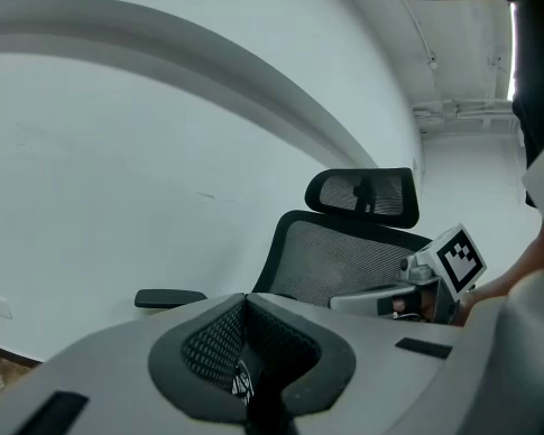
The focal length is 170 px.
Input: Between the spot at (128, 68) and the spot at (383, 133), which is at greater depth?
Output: spot at (383, 133)
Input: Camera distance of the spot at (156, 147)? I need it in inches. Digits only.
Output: 16.6
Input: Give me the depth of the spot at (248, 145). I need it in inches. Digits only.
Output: 24.7
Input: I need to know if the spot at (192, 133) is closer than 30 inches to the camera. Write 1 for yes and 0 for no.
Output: 1
